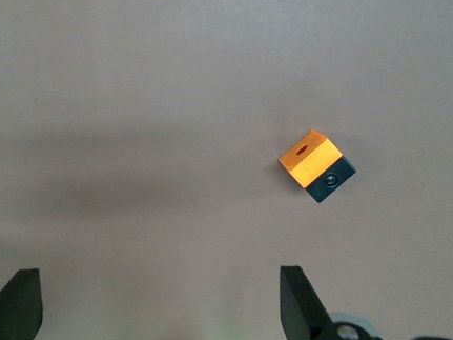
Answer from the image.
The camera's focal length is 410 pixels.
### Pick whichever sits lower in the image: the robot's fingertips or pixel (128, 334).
Pixel (128, 334)

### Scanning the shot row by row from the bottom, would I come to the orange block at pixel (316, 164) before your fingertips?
No

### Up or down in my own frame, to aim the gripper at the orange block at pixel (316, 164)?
Down

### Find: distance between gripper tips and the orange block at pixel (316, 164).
About 0.446 metres

